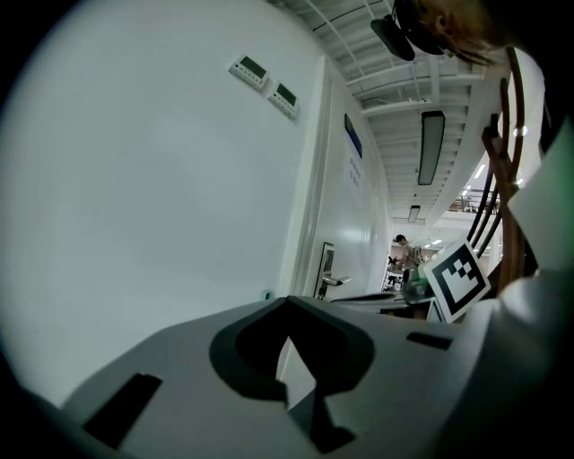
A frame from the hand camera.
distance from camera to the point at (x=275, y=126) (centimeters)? Roughly 27.4 centimeters from the viewpoint.
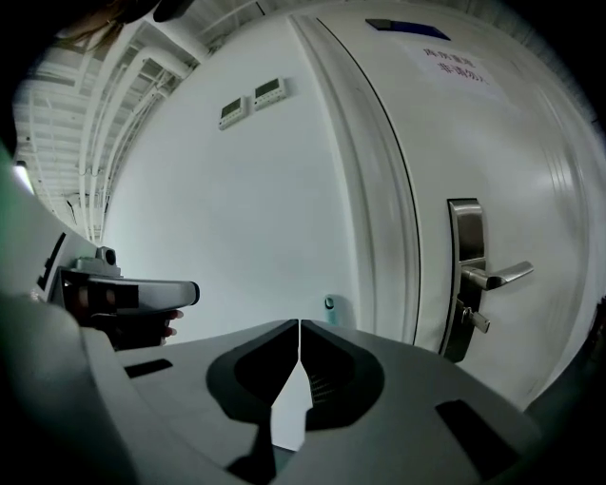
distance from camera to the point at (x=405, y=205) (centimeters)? Roughly 19.4 centimeters from the viewpoint.
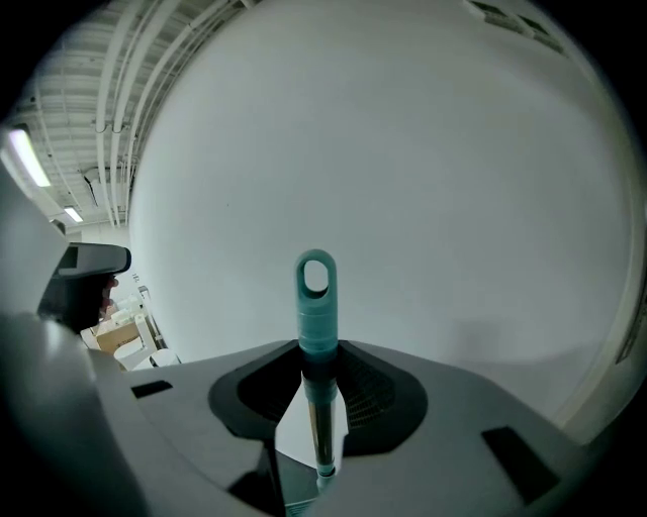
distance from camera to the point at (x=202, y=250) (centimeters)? Roughly 26.2 centimeters from the viewpoint.
